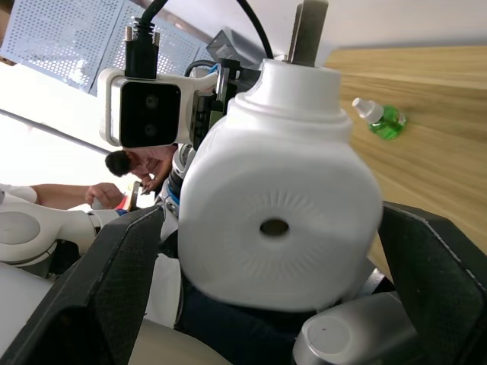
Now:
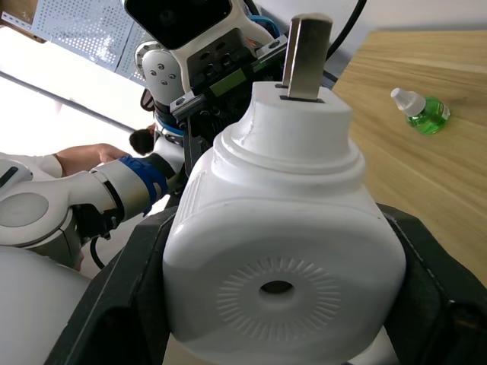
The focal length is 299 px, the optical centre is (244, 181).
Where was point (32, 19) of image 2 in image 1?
[1, 42]
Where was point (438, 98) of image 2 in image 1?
[394, 106]
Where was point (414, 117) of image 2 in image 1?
[374, 124]
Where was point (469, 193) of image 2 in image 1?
[426, 190]
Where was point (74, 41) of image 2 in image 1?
[45, 63]
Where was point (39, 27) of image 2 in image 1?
[8, 50]
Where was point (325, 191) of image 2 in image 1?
moved
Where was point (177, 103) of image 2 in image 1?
moved
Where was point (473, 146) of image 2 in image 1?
[427, 148]
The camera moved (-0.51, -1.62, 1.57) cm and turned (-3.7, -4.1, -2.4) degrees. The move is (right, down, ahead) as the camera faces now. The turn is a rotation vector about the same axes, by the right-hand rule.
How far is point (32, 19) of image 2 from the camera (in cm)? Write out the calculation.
Same point in image 1: (1, 42)
Lens distortion: small
Corrected for the turn = (1, 42) rotated by (3.7, 4.1, 2.4) degrees = (34, 16)
Parallax in y = 16 - 19 = -3 px, too small to triangulate
Estimated depth ≈ 100.4 cm
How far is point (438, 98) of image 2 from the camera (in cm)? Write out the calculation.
Same point in image 1: (394, 106)
Lens distortion: small
Corrected for the turn = (394, 106) rotated by (3.7, 4.1, 2.4) degrees = (429, 89)
Parallax in x = 429 - 438 = -9 px, too small to triangulate
Estimated depth ≈ 44.7 cm
